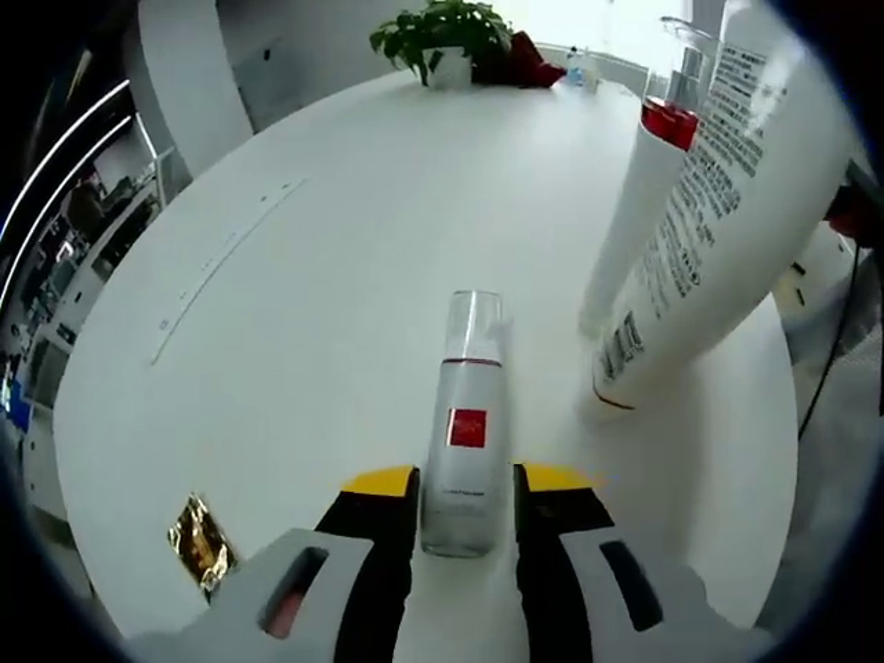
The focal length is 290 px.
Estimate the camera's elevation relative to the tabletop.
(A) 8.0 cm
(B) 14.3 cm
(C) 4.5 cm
B

